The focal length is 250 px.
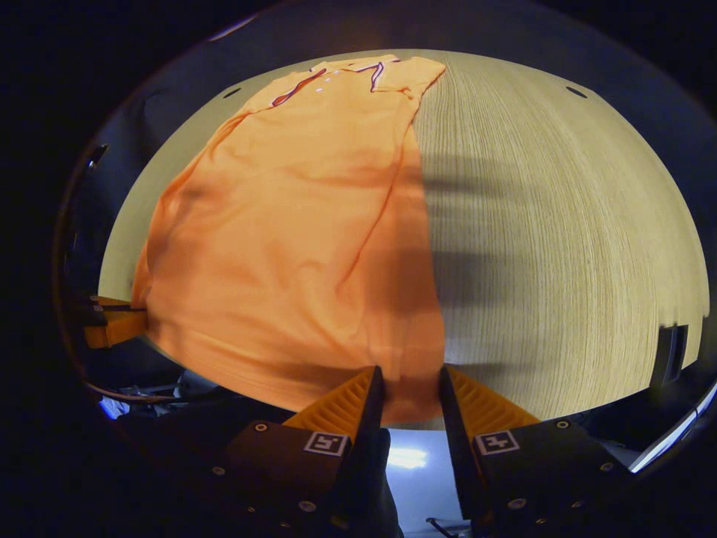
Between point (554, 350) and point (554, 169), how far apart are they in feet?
0.575

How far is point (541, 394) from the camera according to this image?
0.099 m

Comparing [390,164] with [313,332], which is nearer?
[313,332]

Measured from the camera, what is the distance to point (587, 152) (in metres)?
0.138

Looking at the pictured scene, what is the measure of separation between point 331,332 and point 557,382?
0.154 m

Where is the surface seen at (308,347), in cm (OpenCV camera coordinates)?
(-3.3, 5.3, 13.8)

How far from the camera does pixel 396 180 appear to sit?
6.35 inches

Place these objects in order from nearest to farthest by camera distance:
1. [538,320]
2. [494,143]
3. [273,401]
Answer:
1. [538,320]
2. [273,401]
3. [494,143]

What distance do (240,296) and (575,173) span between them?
305mm

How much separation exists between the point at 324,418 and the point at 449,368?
75mm

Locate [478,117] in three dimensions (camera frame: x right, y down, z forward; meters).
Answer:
(0.112, -0.181, 0.176)

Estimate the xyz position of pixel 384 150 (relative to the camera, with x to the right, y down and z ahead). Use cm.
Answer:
(1.6, -11.0, 17.2)

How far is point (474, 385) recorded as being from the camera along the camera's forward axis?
9.9 centimetres

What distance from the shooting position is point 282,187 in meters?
0.176

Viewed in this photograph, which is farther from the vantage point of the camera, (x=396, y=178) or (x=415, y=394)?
(x=396, y=178)

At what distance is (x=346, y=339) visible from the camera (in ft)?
0.438

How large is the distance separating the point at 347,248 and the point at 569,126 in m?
0.322

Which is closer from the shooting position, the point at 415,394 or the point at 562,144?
the point at 415,394

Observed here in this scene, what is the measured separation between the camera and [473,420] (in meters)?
0.073

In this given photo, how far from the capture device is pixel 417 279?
0.138 m

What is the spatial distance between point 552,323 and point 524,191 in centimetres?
11.4

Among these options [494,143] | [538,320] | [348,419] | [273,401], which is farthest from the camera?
[494,143]

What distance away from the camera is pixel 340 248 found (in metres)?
0.149
